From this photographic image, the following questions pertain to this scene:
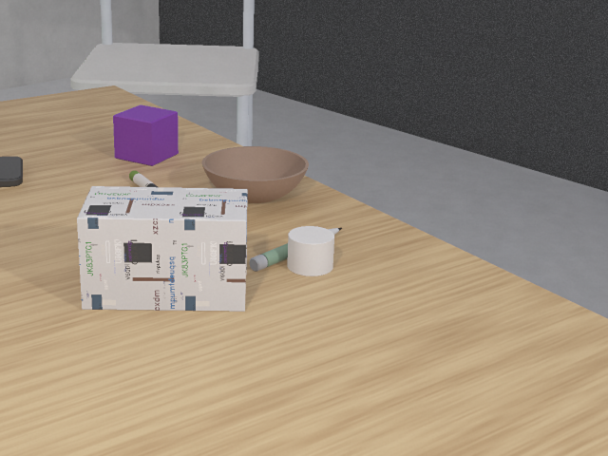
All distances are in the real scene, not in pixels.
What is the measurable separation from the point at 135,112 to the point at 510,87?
2406 millimetres

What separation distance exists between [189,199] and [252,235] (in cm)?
13.8

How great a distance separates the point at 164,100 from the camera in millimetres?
3939

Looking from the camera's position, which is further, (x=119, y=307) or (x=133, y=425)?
(x=119, y=307)

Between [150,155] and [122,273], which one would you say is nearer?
[122,273]

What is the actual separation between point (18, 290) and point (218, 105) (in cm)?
315.5

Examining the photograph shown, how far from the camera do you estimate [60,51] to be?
4.14 meters

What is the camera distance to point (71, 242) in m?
0.87

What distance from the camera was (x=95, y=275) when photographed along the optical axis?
2.437 feet

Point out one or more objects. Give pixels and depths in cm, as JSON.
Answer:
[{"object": "cube", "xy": [145, 135], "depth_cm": 104.4}, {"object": "cylinder", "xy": [311, 251], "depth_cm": 81.2}]

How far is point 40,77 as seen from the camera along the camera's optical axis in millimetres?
4110

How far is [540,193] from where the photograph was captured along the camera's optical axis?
311.1 cm

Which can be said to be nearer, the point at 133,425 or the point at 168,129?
the point at 133,425

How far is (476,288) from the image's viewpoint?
0.81 meters

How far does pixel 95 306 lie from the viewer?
752 millimetres

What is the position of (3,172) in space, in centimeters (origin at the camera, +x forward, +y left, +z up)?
(99.9, 29.6, 5.5)

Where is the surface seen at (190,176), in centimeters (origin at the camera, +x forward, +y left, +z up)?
(103.1, 11.5, 5.3)

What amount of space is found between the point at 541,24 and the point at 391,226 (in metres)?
2.41
